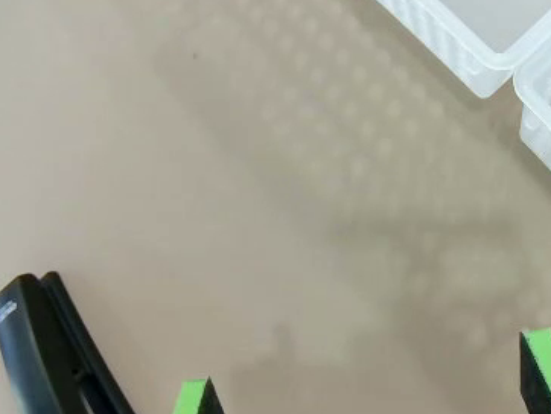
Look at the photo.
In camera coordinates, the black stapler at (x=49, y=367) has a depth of 23.7 cm.
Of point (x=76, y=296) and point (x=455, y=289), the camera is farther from point (x=76, y=296).
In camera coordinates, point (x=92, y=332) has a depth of 27.9 cm.
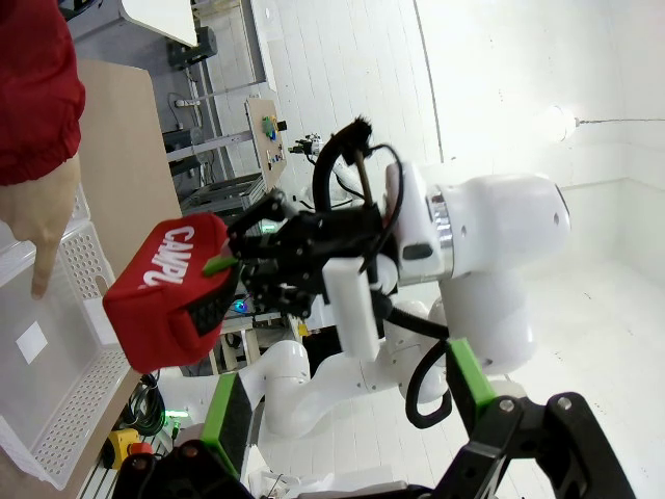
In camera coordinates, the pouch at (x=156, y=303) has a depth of 25.7 cm.
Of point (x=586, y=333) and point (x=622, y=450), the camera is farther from point (x=586, y=333).
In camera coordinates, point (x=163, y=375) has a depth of 86.8 cm.
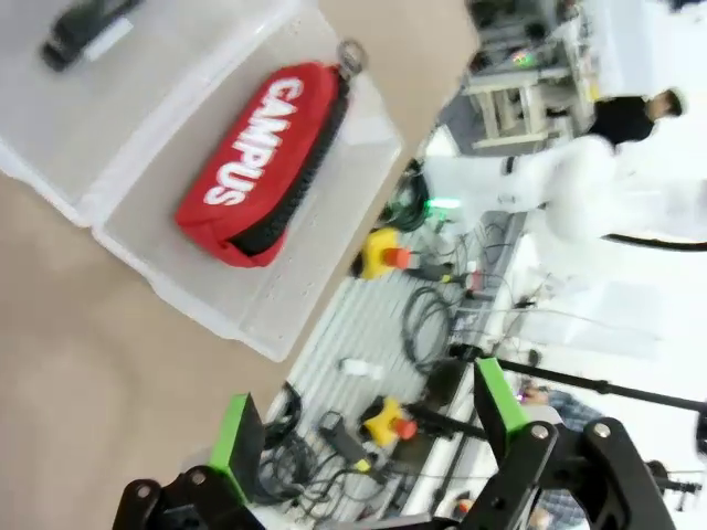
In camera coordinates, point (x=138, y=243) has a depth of 31.8 cm.
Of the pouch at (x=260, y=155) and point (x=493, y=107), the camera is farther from point (x=493, y=107).
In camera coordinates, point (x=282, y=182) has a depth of 31.6 cm.
